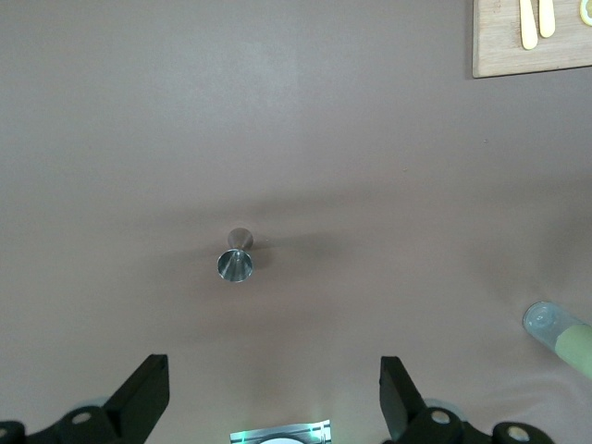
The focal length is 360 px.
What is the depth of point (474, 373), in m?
0.707
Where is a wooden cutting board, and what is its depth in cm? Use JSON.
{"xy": [500, 55], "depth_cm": 52.9}
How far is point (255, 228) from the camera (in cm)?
58.4
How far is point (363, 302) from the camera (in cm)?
64.0
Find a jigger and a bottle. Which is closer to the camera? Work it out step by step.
Jigger: at (235, 264), depth ≈ 48.6 cm
Bottle: at (566, 335), depth ≈ 60.2 cm
Depths: 48.6 < 60.2
Answer: jigger
